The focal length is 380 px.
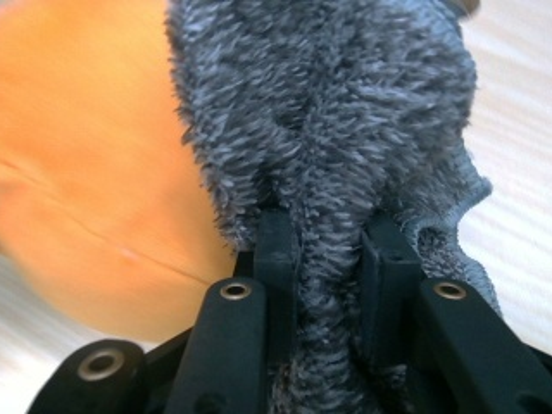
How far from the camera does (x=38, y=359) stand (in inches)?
6.76

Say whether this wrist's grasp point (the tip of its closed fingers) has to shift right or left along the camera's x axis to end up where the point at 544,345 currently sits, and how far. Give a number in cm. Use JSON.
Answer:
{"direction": "right", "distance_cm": 11.2}

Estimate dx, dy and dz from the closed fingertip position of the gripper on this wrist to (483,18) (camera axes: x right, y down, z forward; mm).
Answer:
(134, -140, 146)

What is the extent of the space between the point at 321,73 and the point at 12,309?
18.3 centimetres

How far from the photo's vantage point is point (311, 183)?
0.088m

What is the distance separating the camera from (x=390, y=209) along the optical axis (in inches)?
3.83

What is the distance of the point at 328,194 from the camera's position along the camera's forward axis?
0.086m

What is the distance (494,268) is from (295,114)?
0.150 meters

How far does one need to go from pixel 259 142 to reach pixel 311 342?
47 millimetres

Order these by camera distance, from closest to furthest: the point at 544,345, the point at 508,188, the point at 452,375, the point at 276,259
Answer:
the point at 452,375
the point at 276,259
the point at 544,345
the point at 508,188

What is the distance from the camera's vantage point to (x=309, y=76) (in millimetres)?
89

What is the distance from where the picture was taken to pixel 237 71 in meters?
0.086

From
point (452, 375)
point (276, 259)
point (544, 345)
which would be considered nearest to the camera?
point (452, 375)

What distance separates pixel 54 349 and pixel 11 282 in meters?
0.042

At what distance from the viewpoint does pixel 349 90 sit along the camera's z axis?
0.084 m

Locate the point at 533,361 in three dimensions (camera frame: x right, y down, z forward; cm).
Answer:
(3.6, 2.2, 5.1)

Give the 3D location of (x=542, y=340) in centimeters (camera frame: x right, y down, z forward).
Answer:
(12.5, 6.2, 17.0)

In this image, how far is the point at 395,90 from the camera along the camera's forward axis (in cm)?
8.2

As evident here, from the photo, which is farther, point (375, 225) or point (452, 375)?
point (375, 225)

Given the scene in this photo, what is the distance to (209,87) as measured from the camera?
86 millimetres

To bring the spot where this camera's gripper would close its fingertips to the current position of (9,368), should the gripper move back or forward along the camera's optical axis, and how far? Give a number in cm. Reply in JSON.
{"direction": "forward", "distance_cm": 5.9}

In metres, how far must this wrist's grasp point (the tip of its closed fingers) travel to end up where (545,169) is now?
0.172

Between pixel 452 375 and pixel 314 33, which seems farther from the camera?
pixel 314 33

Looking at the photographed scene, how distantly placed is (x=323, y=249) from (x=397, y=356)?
2.7cm

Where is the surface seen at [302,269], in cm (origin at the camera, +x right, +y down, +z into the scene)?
(0.6, 1.5, 8.7)

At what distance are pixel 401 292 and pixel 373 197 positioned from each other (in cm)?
2.3
